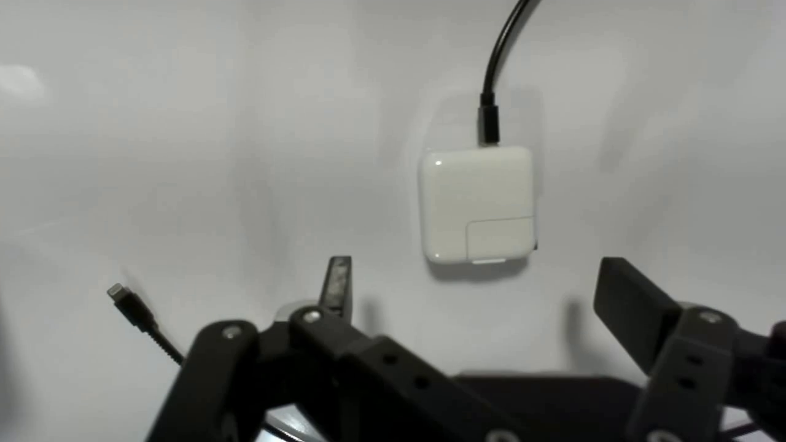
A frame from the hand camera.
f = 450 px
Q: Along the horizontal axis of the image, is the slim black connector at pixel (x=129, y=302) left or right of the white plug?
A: Left
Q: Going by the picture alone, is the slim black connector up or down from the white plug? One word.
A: Down
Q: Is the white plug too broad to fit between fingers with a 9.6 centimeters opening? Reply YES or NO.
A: NO
